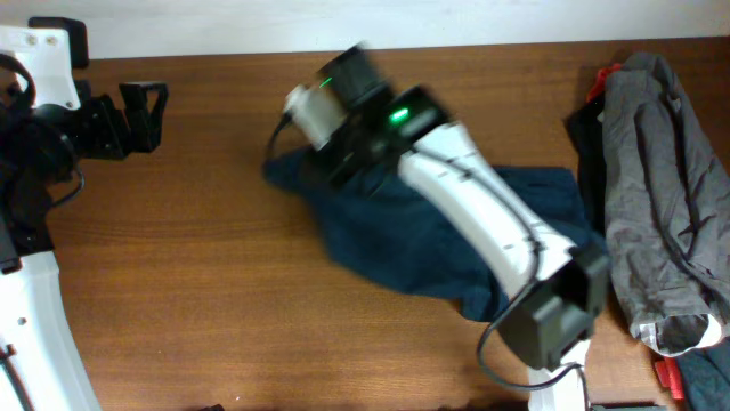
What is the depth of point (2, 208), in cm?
35.6
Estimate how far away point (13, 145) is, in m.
0.431
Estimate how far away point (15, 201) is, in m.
0.367
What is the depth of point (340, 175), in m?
0.676
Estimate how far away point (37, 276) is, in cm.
37.1
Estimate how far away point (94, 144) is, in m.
0.503
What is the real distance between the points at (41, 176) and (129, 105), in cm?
10.6
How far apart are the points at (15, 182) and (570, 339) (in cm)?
49.8
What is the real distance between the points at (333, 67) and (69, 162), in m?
0.276
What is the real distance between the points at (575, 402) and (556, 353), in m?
0.163
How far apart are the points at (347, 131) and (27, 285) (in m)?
0.372
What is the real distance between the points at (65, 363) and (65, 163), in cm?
18.3
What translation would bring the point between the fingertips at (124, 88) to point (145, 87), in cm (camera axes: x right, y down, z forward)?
5.1, 1.4, -6.8
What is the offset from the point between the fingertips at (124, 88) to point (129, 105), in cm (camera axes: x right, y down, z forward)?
4.0, 3.4, -7.6
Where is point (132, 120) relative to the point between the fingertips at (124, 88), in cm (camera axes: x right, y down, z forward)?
4.2, 4.8, -7.4
